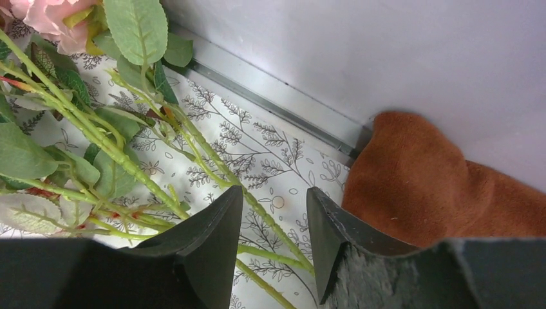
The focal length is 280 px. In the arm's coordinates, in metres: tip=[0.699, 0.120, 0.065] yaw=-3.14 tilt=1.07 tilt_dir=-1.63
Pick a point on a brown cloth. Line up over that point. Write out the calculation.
Brown cloth: pixel (438, 181)
Spot straight below the gripper: (266, 197)
Offset right in the image ~ 0.110 m
Offset up in the image ~ 0.009 m
Image right, in the arm's axes = (cos(yaw), sin(yaw)) = (cos(-3.14), sin(-3.14)) = (-1.000, -0.002)
Image up, in the arm's axes = (-sin(yaw), cos(yaw)) = (0.002, -1.000)
Move = offset right * image right + offset up * image up = 0.110 * (-1.000, -0.002) + 0.009 * (0.002, -1.000) = (-0.110, -0.009) m
Goal = tip + move = (0.699, 0.120) + (-0.110, -0.009) = (0.589, 0.111) m
Length of the move = sqrt((-0.110)**2 + (-0.009)**2) = 0.110 m
Lined up to begin with (within 0.02 m)? 0.110 >= 0.02, so no
